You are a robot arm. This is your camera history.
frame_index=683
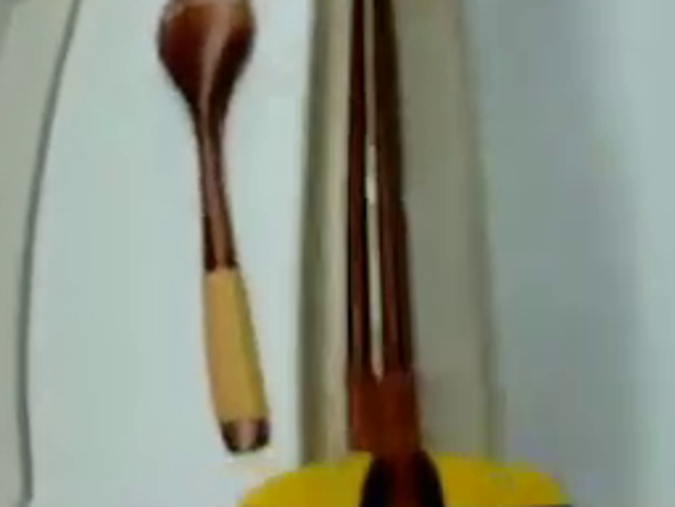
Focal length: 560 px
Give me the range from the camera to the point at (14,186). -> about 19.5 cm
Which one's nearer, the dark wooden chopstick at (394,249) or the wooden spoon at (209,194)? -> the dark wooden chopstick
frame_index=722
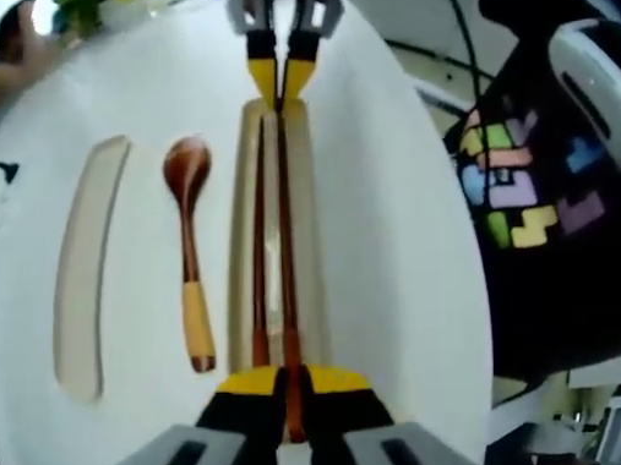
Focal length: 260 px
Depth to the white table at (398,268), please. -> about 15.7 cm
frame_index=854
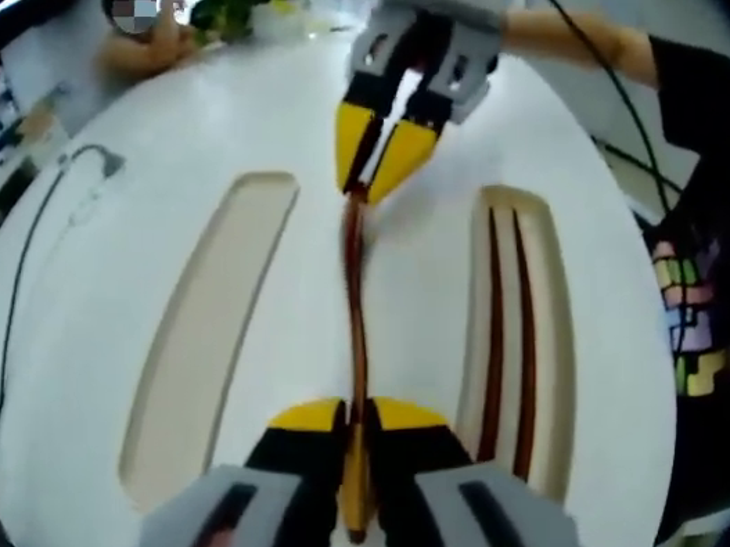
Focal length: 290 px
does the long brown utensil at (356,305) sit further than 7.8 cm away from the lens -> yes
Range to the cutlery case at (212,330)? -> about 14.0 cm
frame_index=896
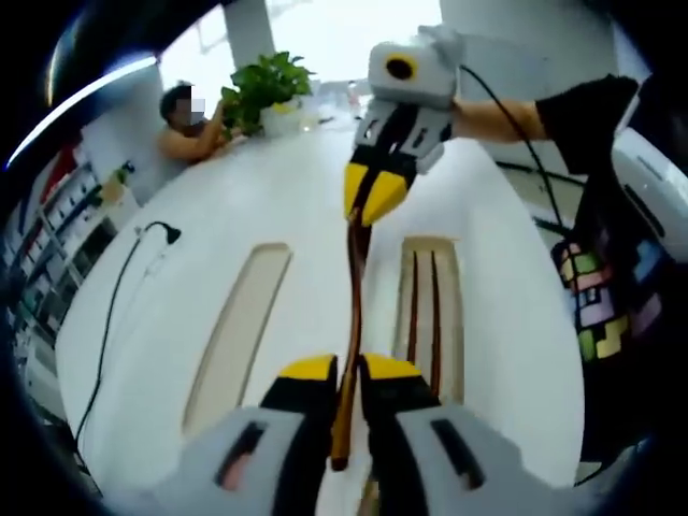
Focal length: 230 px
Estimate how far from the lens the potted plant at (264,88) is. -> about 61.6 cm
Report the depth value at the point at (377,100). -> about 18.3 cm
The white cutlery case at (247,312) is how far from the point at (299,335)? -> about 6.4 cm
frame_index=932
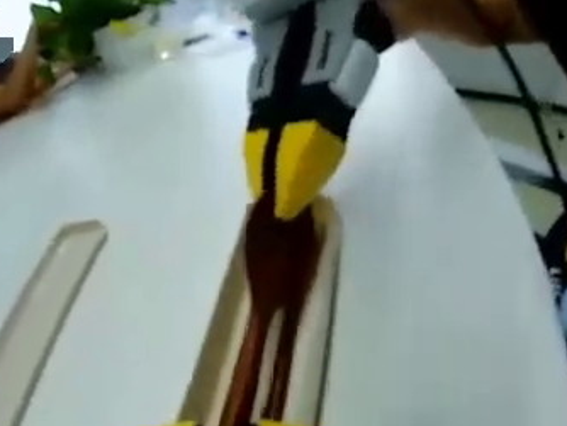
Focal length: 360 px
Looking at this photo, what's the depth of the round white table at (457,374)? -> about 13.3 cm
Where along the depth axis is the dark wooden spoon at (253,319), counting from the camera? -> about 16.1 cm
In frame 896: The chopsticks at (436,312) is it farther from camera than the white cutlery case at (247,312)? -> no
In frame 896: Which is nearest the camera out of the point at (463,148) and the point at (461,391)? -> the point at (461,391)
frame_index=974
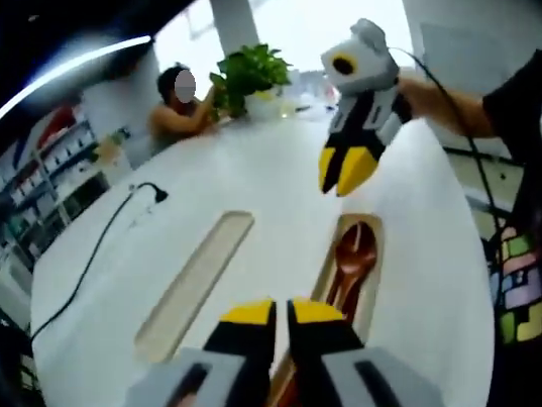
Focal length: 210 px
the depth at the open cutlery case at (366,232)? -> about 18.9 cm
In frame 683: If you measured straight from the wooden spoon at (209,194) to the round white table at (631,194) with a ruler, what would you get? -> about 13.7 cm
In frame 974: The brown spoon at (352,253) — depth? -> about 18.1 cm
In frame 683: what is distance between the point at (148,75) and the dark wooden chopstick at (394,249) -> about 12.1 cm
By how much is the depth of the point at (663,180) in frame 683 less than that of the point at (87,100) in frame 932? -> 47.5 cm
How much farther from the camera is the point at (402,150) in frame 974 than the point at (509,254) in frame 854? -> 20.2 cm
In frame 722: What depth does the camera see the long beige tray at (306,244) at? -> about 15.9 cm
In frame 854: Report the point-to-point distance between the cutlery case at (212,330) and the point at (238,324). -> about 1.6 cm
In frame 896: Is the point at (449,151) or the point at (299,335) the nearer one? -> the point at (299,335)
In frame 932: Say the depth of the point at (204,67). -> about 59.8 cm
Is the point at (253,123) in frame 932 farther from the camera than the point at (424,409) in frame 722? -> yes
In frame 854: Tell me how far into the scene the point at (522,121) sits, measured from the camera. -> about 27.4 cm
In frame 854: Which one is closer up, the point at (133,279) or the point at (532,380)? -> the point at (532,380)
